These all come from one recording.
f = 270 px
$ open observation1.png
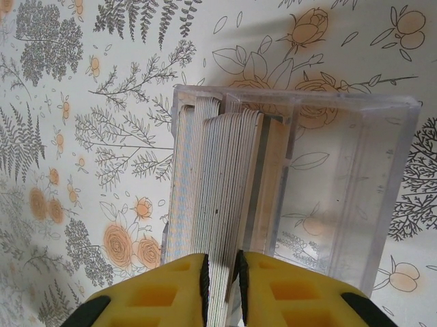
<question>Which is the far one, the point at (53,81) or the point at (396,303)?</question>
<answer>The point at (53,81).</answer>
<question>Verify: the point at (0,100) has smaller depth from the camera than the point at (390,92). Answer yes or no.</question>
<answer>No.</answer>
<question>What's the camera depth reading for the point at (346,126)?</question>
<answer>~13.4 centimeters.</answer>
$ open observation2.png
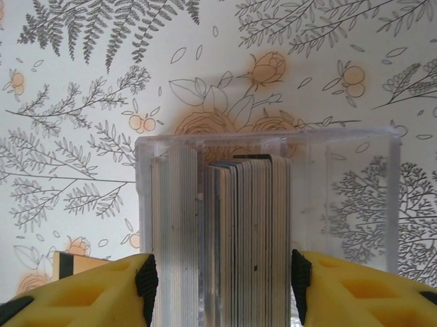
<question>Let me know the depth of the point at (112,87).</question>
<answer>~17.5 centimeters.</answer>
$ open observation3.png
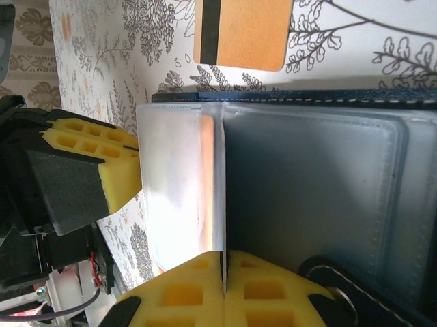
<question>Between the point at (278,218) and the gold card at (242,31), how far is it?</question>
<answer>~6.7 centimeters.</answer>
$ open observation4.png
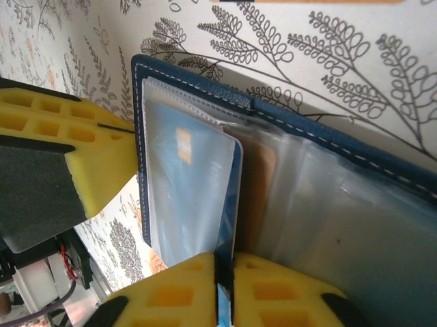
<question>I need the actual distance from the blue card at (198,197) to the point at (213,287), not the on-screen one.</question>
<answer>~3.2 centimeters.</answer>
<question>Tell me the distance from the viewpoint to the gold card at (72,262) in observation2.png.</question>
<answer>~18.7 centimeters.</answer>
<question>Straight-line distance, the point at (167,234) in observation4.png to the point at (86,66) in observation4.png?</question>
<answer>~11.6 centimeters.</answer>
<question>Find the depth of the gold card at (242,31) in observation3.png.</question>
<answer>~9.4 centimeters.</answer>
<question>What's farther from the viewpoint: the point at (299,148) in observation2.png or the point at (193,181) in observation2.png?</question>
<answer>The point at (299,148) in observation2.png.</answer>
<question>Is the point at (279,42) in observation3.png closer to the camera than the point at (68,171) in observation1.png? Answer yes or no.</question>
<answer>Yes.</answer>
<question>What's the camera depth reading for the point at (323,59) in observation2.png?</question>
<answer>~14.2 centimeters.</answer>
